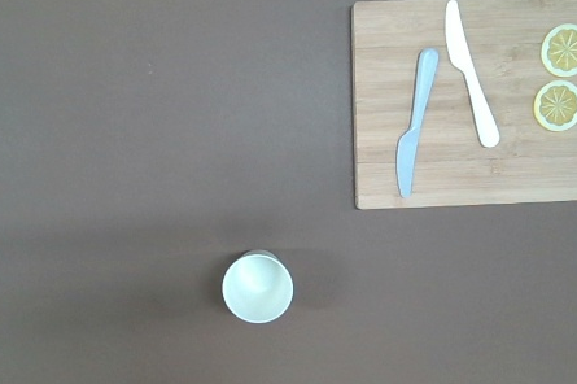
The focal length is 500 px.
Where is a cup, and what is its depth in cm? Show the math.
Location: (256, 280)
Edges: (233, 312), (282, 264)
Size in pixels = sqrt((282 - 233)**2 + (312 - 264)**2) = 69 px
Actual size ~ 8.0 cm
Depth = focal length * actual size / size in pixels = 500 * 8.0 / 69 = 58.0 cm
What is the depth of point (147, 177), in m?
0.61
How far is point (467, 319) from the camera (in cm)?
63.9
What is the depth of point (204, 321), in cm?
63.3
